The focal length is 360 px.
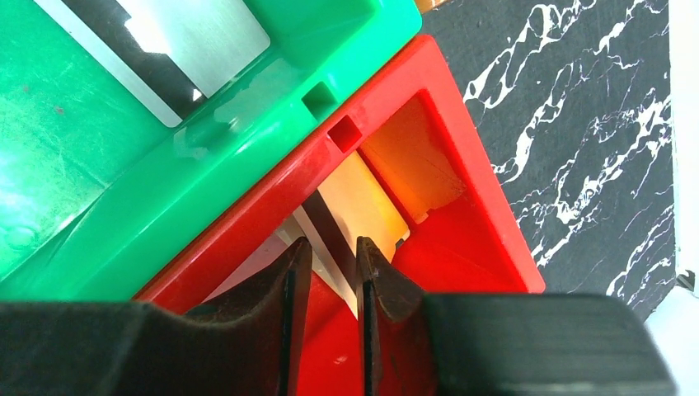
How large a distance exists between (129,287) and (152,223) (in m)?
0.015

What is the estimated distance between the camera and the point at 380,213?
0.191m

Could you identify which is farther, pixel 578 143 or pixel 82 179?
pixel 578 143

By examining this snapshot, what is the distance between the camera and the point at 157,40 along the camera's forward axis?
4.98 inches

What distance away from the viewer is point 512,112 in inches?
8.77

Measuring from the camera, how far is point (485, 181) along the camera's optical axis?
0.116 metres

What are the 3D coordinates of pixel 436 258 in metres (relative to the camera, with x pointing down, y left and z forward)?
(0.029, -0.045, 0.185)

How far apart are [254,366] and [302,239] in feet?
0.258

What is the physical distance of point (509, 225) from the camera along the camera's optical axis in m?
0.128

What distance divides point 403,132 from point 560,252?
23.6 centimetres

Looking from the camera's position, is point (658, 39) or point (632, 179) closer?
point (658, 39)

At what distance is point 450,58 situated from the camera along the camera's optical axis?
0.191 m

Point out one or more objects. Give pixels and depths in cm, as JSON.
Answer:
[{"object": "red bin", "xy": [494, 231], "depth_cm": 12.8}, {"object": "silvery striped card", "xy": [194, 37], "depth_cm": 13.1}, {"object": "pale orange card", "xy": [367, 202], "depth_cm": 18.5}]

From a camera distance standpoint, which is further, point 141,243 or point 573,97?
point 573,97

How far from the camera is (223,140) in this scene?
0.083m

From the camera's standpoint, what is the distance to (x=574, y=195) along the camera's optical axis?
10.93 inches

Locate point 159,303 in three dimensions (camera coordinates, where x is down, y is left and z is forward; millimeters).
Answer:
(22, 42, 77)

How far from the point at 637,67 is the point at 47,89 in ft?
1.190
